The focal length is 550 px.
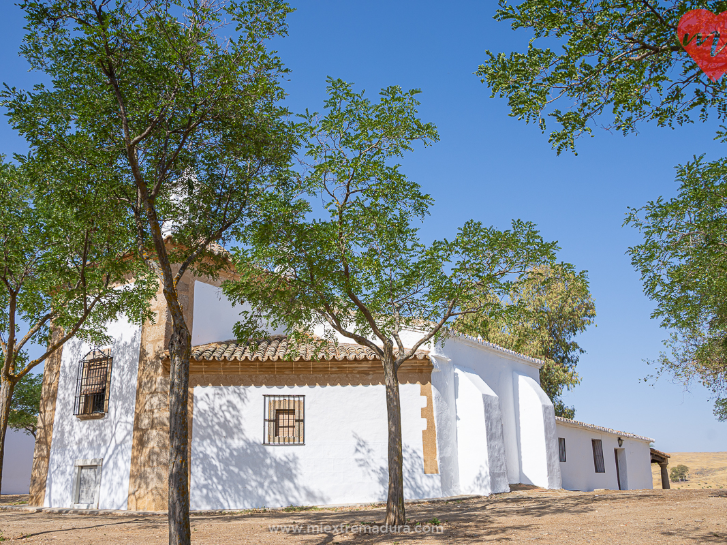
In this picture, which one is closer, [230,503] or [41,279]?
[41,279]

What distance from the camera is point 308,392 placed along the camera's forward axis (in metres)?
13.5

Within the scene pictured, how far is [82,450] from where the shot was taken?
45.6 ft

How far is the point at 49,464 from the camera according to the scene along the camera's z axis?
14.5 meters

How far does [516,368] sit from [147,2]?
15162 millimetres

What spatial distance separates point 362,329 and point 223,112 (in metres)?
4.48

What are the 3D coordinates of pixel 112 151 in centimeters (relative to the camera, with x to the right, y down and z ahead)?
(-349, -168, 762)

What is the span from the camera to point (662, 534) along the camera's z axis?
745 cm

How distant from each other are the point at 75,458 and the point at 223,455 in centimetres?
415

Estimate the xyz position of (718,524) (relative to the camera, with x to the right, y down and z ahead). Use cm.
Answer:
(522, 370, 818)

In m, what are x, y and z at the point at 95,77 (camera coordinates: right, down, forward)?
(-3.69, -2.68, 7.53)

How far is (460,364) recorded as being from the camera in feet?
50.4

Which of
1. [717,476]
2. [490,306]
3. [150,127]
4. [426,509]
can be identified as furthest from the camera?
[717,476]

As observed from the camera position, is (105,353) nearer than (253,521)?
No

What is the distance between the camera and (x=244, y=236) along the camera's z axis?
910 centimetres

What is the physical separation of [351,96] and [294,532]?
7077 millimetres

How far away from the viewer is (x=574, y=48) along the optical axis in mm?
5751

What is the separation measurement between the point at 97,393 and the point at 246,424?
429 centimetres

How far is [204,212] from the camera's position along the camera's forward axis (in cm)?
882

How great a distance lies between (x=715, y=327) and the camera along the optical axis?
38.9 feet

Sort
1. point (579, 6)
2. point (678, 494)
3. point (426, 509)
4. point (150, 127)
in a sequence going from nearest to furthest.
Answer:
point (579, 6) → point (150, 127) → point (426, 509) → point (678, 494)

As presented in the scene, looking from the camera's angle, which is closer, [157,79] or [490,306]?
[157,79]

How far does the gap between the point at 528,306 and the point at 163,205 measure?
20854mm
